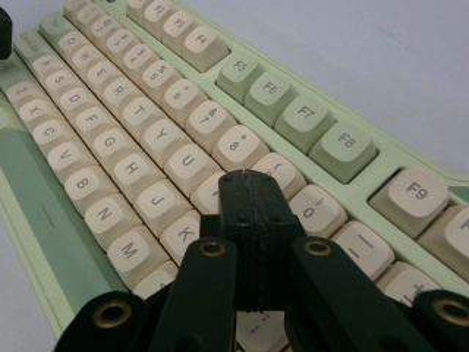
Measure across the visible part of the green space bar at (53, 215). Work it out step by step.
Real size ≈ 1.9 cm
Opposite edges: (30, 228), (73, 205)
Size in the image = √((73 − 30)² + (228 − 205)²) = 49 px
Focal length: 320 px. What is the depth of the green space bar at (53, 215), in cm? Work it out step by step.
Distance = focal length × real size ÷ size in the image = 320 × 1.9 ÷ 49 = 12.4 cm
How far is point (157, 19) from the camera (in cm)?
17.0
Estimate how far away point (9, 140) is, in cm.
15.3
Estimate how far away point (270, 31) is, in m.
0.209
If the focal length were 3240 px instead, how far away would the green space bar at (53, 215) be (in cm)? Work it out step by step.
Distance = focal length × real size ÷ size in the image = 3240 × 1.9 ÷ 49 = 125.6 cm
